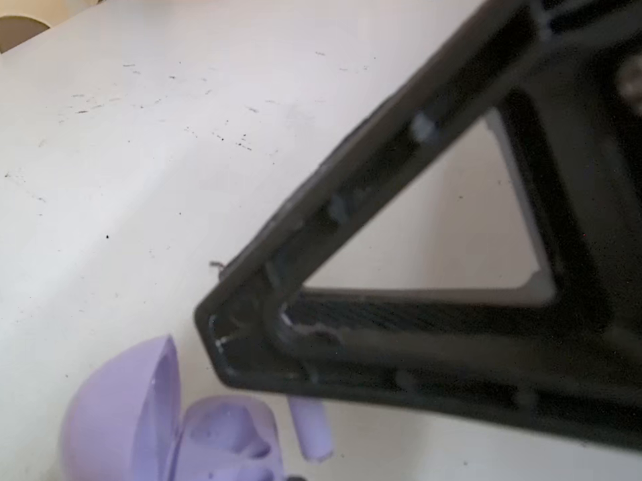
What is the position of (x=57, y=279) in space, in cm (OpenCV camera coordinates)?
(-14.3, 2.0, 22.1)

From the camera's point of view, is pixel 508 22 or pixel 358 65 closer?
pixel 508 22

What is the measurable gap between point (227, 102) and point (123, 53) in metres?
0.193

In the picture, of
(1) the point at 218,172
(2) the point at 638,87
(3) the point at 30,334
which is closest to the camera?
(2) the point at 638,87

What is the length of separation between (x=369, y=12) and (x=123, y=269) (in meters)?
0.416

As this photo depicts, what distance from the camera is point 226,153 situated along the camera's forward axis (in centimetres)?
31.4

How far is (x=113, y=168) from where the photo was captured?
29.9cm

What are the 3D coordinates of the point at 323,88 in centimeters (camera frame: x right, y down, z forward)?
(-0.1, -11.9, 38.7)

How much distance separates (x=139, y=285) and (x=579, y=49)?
0.210 m

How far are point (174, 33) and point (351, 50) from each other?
214 millimetres

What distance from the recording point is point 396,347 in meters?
0.071

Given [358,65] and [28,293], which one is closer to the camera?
[28,293]

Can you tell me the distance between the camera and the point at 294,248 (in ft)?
0.225

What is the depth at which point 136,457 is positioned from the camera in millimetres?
64

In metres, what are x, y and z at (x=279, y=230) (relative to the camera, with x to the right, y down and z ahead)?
(-0.007, -0.001, 0.067)

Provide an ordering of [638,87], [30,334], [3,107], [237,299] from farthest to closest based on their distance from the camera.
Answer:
[3,107] → [30,334] → [237,299] → [638,87]

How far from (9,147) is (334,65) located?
0.944 ft

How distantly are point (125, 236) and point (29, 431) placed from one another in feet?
0.373

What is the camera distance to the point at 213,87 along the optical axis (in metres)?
0.395

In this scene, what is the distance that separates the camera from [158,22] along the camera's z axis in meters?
0.542

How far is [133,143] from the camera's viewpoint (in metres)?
0.324

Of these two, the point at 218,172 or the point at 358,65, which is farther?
the point at 358,65

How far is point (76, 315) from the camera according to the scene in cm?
20.3
